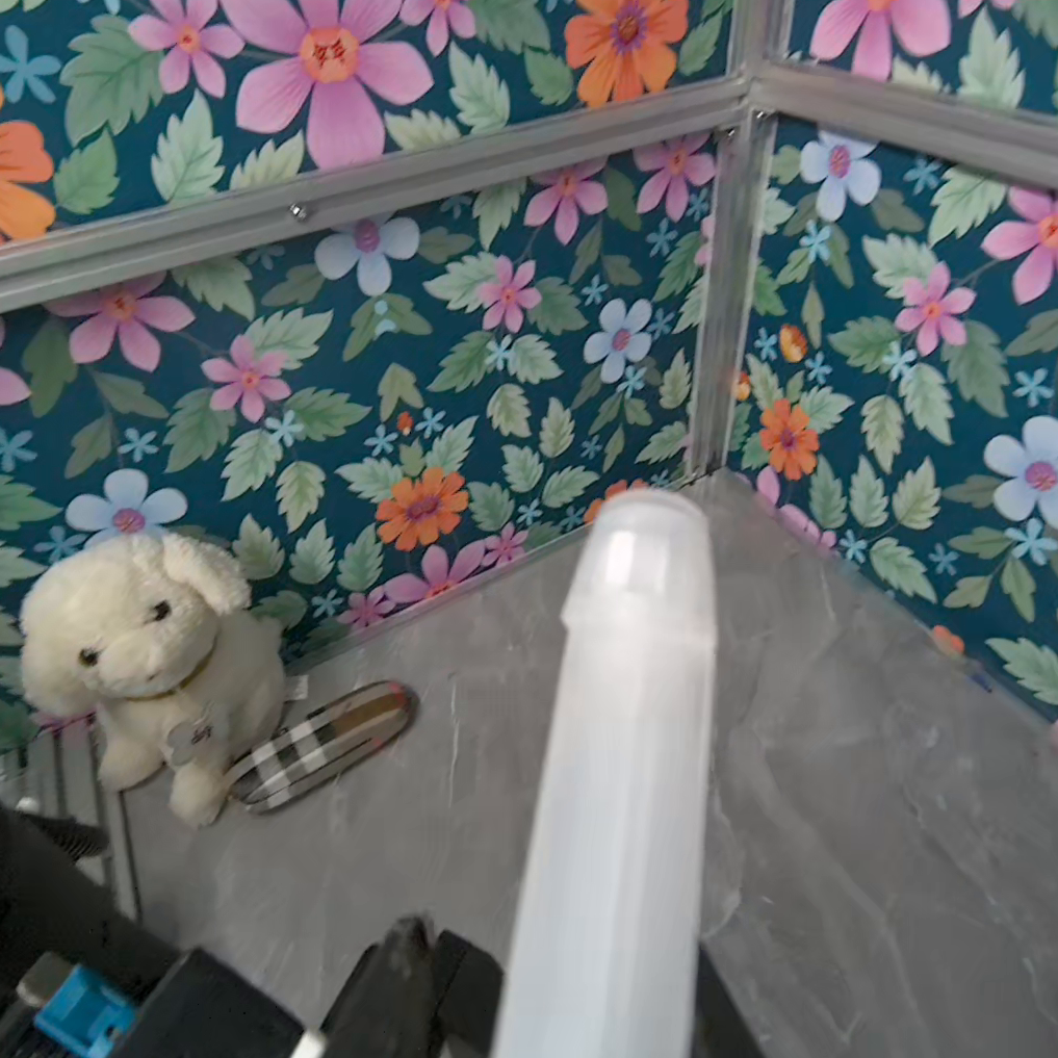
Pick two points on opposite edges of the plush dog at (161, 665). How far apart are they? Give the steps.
Real size ≈ 21.7 cm
Endpoints: (36, 582), (267, 736)
Size in pixels = √((267 - 36)² + (736 - 582)²) = 278 px
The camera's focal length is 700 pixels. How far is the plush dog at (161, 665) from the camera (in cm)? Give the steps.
Distance from the camera = focal length · real size / size in pixels = 700 · 21.7 / 278 = 54.6 cm
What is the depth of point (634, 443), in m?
0.845
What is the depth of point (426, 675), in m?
0.684
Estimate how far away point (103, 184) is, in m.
0.449
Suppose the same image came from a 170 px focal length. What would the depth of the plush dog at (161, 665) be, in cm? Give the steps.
Distance from the camera = focal length · real size / size in pixels = 170 · 21.7 / 278 = 13.3 cm
